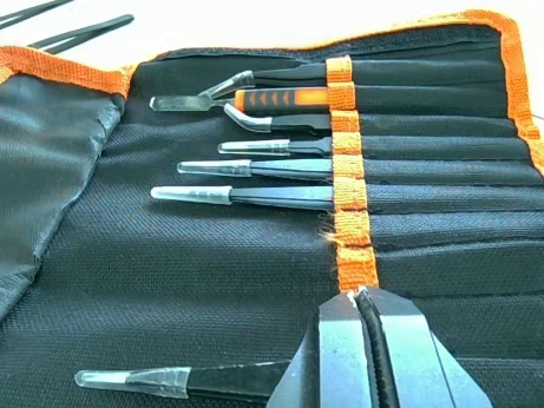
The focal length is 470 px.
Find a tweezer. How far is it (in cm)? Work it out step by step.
Position in the image: (307, 169)
Opposite edges: (177, 169), (332, 169)
Apparent size = 332 - 177 = 155 px
Real size ≈ 5.4 cm
Distance from the camera = focal length * real size / apparent size = 470 * 5.4 / 155 = 16.4 cm
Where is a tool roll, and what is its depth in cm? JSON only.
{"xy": [69, 272], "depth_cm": 13.2}
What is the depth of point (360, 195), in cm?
14.3
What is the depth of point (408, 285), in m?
0.122
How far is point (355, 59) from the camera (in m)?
0.203
